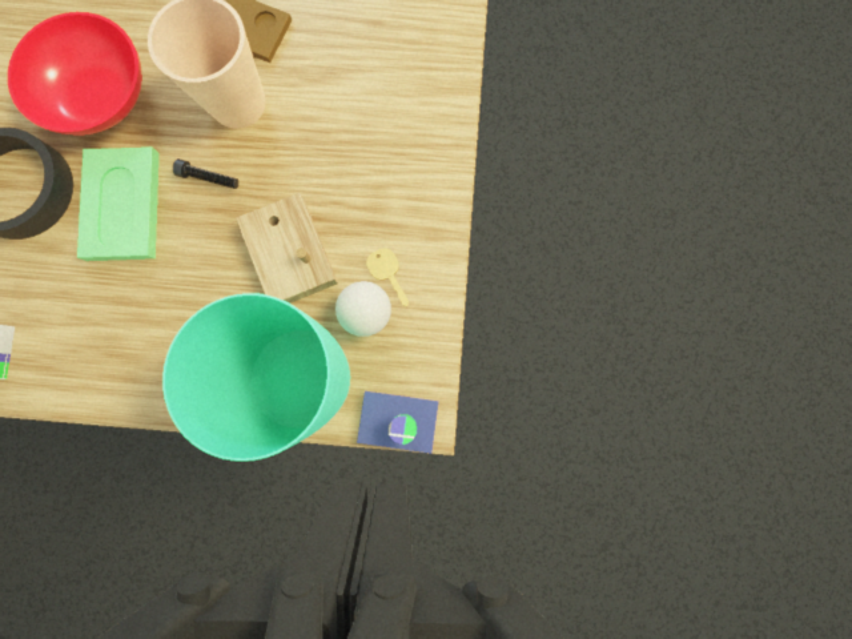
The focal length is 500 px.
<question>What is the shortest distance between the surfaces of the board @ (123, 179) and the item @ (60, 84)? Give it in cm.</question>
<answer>1.2</answer>
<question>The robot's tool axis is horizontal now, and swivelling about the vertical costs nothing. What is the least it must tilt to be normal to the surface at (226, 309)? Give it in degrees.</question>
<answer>0</answer>
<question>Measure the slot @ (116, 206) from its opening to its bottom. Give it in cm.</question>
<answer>0.3</answer>
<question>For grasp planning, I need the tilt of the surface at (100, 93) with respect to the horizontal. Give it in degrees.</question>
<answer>0</answer>
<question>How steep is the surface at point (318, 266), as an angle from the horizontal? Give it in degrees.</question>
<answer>1</answer>
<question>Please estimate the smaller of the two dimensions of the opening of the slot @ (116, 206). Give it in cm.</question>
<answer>3.0</answer>
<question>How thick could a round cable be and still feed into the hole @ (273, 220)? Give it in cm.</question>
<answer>0.9</answer>
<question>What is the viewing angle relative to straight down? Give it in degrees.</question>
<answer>8</answer>
